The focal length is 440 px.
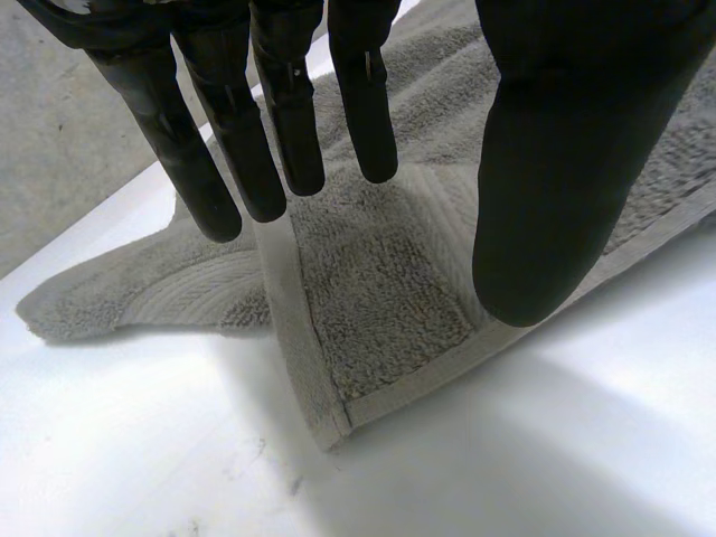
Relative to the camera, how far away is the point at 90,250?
1.657 feet

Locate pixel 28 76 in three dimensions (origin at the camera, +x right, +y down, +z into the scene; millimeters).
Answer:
(-399, -237, 526)

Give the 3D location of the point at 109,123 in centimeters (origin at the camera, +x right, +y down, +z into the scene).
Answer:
(-33.6, -20.0, 58.6)

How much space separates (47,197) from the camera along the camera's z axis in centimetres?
57.0

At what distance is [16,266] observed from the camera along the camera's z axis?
0.569 meters

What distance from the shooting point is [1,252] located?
1.829ft

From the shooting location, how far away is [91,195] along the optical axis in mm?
597

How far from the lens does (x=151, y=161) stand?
0.628 metres

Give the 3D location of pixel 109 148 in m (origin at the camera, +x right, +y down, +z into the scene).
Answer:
(-0.341, -0.169, 0.594)

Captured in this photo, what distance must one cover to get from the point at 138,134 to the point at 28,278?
0.234 m

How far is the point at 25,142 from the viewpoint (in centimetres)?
54.1

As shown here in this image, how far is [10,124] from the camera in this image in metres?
0.528

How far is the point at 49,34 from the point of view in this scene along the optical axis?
527 millimetres
